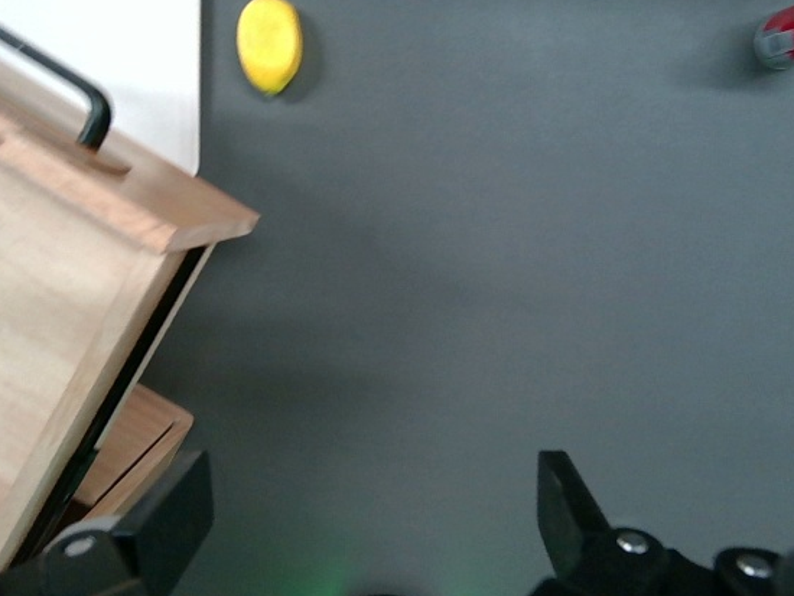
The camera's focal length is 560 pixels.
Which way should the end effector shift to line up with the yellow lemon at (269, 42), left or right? Easy: left.
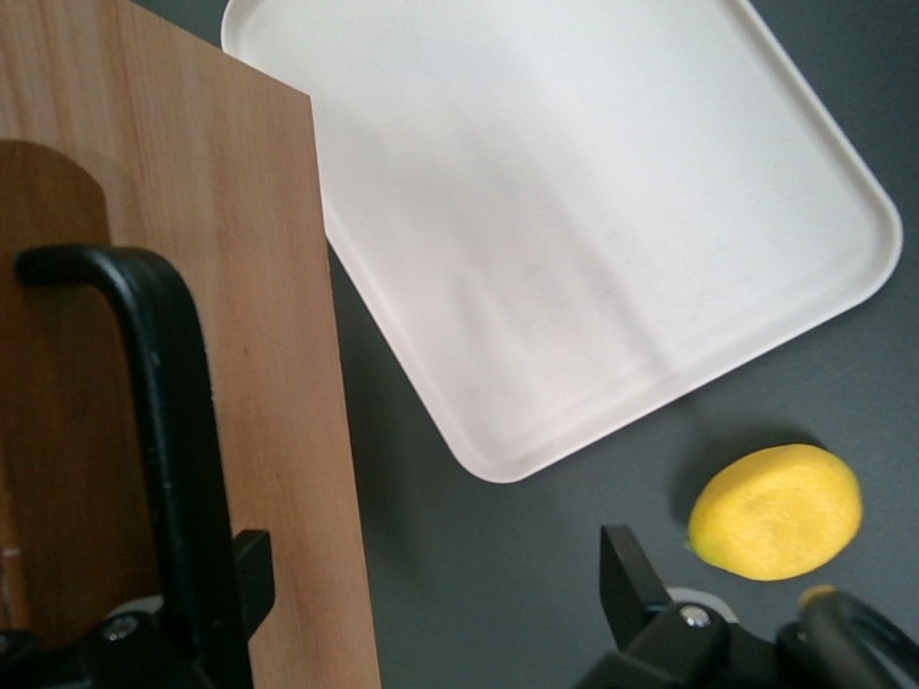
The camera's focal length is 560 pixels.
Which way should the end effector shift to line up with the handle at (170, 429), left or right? Easy: left.
